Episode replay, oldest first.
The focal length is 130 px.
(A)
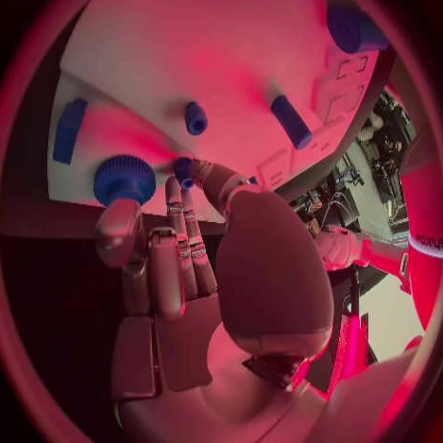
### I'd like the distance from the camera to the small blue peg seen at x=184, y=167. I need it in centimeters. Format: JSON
{"value_cm": 11.2}

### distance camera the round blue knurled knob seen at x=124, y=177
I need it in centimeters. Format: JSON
{"value_cm": 8.6}

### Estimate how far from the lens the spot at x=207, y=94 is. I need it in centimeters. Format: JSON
{"value_cm": 6.5}

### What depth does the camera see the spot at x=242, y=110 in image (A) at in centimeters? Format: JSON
{"value_cm": 8.3}

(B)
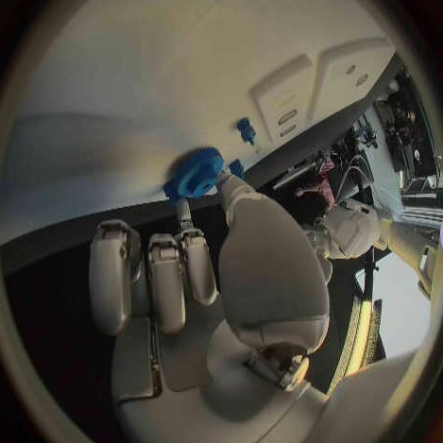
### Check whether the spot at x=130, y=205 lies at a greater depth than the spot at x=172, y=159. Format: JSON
{"value": true}

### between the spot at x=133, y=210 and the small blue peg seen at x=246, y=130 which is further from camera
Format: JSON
{"value": "spot at x=133, y=210"}

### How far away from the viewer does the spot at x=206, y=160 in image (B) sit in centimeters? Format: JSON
{"value_cm": 12.0}

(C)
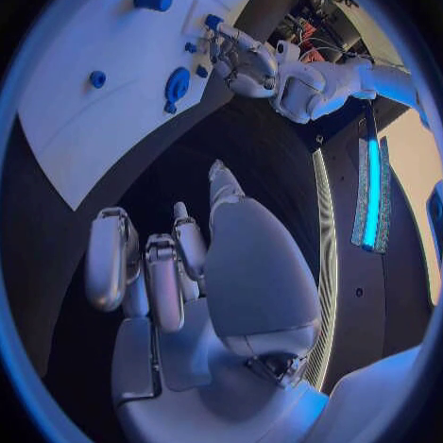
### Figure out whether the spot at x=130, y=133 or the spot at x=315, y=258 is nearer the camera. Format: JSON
{"value": "spot at x=130, y=133"}

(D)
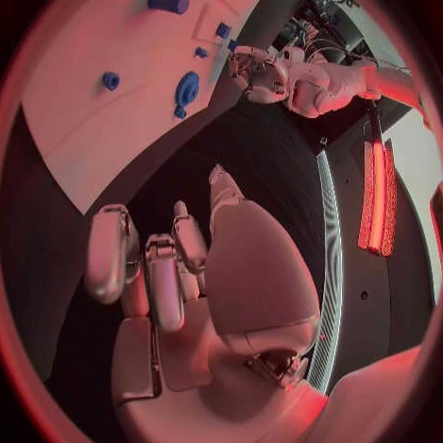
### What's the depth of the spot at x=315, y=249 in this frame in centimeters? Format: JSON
{"value_cm": 107.8}

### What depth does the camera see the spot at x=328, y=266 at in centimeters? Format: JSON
{"value_cm": 106.3}

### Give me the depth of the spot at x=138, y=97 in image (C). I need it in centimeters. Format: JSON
{"value_cm": 13.4}

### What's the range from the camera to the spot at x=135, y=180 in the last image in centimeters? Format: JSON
{"value_cm": 24.7}

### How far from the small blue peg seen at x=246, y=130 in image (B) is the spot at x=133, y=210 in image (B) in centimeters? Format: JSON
{"value_cm": 18.0}

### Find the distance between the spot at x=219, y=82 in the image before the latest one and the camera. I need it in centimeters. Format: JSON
{"value_cm": 35.0}

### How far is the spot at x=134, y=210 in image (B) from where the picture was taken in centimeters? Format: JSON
{"value_cm": 17.5}

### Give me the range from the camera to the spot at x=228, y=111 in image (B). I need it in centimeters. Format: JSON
{"value_cm": 8.9}

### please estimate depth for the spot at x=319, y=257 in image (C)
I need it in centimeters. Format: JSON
{"value_cm": 116.5}

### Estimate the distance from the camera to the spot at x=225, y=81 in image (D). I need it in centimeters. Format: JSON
{"value_cm": 32.1}

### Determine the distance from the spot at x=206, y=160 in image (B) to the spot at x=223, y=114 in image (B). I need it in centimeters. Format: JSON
{"value_cm": 4.1}

